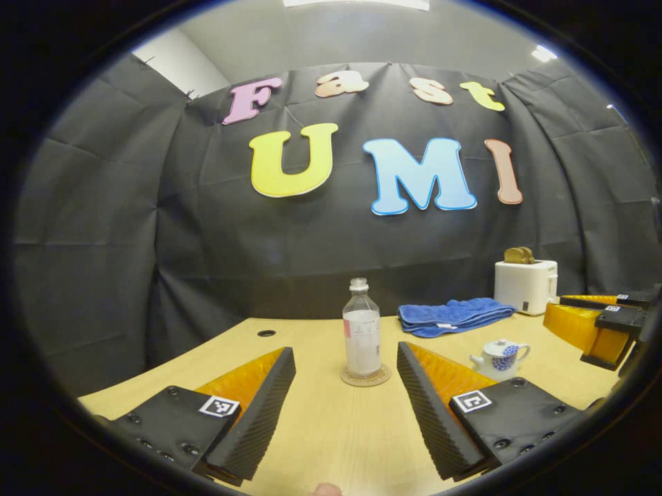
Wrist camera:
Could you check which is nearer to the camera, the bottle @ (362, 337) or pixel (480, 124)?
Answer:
The bottle @ (362, 337)
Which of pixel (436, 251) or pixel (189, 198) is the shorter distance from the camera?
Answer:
Pixel (436, 251)
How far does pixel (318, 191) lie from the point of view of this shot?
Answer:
26.8 inches
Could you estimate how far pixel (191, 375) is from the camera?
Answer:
12.4 inches
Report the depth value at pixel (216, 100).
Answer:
30.9 inches
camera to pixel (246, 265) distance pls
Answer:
28.2 inches
